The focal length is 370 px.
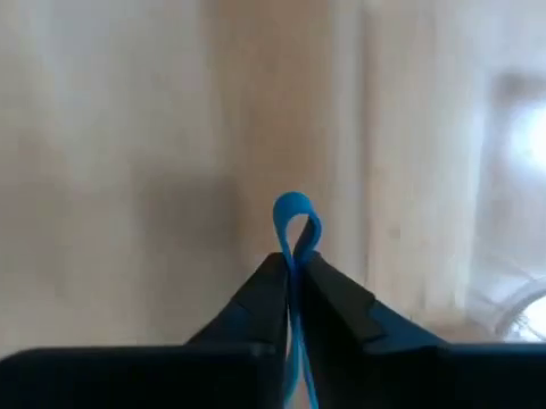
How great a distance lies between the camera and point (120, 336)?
0.389 ft

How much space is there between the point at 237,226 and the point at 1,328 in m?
0.078

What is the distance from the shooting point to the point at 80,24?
9.0 centimetres

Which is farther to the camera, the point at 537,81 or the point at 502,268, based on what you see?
the point at 502,268

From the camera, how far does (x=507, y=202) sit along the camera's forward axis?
140mm

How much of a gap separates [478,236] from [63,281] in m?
0.145

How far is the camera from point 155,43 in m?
0.095

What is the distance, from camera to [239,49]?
0.331 ft

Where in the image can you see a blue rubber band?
(296,227)

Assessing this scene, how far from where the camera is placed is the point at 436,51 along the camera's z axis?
11.5 cm

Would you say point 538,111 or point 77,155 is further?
point 538,111

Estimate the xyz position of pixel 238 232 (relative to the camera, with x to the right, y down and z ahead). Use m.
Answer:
(-0.011, 0.009, 0.117)

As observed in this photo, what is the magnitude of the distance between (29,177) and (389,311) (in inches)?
3.80

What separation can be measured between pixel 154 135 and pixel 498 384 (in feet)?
0.308

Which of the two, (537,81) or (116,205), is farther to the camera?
(537,81)

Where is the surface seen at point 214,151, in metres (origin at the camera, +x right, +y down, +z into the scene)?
(-0.017, -0.015, 0.108)

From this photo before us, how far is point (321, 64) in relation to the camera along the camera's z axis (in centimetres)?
10.7

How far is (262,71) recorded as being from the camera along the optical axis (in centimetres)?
10.4
